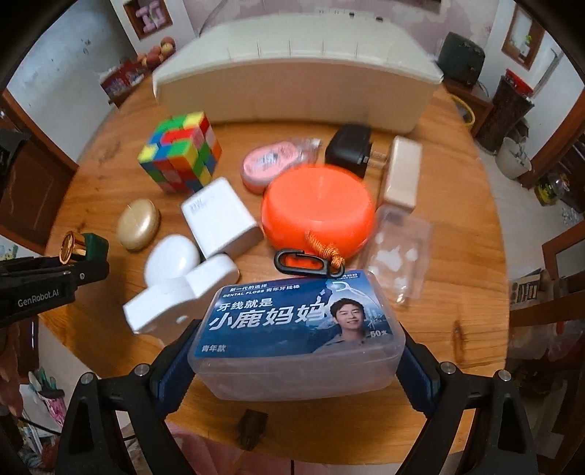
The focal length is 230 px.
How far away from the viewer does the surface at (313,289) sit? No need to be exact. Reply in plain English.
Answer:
Measured from the camera, the surface at (313,289) is 109 millimetres away.
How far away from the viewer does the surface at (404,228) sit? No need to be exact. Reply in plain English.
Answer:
Measured from the camera, the surface at (404,228) is 154 millimetres away.
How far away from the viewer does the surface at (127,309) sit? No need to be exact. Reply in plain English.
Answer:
Measured from the camera, the surface at (127,309) is 104 millimetres away.
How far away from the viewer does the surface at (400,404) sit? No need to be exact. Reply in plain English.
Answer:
Measured from the camera, the surface at (400,404) is 129 millimetres away.
